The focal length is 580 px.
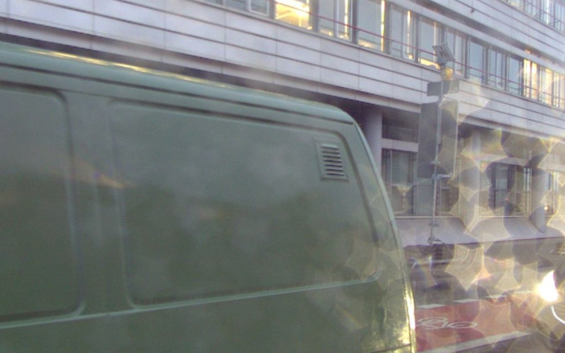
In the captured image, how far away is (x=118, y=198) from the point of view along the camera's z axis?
1.32m

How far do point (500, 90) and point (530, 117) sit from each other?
8.62 feet

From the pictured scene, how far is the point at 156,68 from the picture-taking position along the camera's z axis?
1.68 metres

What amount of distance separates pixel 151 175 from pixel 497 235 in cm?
2249

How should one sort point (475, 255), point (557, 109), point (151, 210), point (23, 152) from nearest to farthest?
1. point (23, 152)
2. point (151, 210)
3. point (475, 255)
4. point (557, 109)

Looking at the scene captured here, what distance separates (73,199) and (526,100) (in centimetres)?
2406

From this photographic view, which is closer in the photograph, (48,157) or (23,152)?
(23,152)

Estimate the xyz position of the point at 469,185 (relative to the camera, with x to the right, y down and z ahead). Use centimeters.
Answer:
(699, 37, 2144)

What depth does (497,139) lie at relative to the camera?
78.9 feet

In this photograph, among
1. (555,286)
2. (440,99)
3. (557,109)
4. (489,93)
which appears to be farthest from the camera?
(557,109)

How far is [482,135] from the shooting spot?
76.6ft

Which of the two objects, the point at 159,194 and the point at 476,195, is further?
the point at 476,195

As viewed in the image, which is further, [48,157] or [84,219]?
[48,157]

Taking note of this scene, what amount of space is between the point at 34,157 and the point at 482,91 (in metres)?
20.9

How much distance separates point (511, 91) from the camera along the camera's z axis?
22.1m

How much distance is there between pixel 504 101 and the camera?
21.6m

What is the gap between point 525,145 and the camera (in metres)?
25.7

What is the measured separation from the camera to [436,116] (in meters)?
15.6

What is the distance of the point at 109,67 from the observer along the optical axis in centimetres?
153

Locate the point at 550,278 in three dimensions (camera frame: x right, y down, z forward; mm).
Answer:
(2729, 1004, 5749)

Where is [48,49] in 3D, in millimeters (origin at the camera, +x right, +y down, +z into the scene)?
(-588, -305, 1489)

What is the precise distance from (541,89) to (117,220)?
2576cm

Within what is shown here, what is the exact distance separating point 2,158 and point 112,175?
315 millimetres
